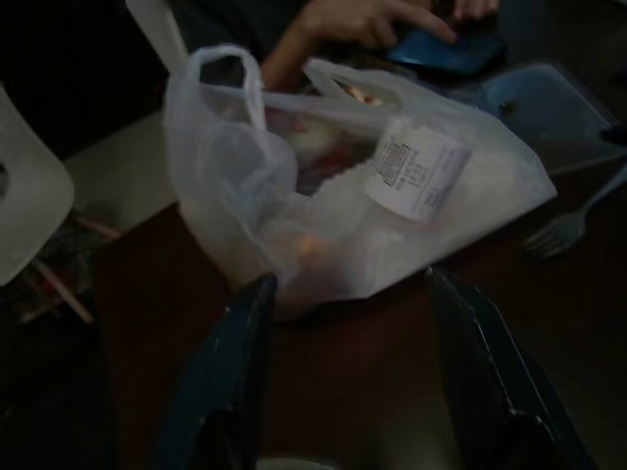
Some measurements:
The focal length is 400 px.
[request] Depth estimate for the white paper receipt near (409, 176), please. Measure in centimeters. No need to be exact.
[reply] about 25 centimeters
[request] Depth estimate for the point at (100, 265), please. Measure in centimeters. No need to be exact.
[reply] about 44 centimeters
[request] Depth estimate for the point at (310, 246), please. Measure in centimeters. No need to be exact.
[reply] about 26 centimeters
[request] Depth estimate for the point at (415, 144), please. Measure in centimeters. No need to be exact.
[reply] about 25 centimeters
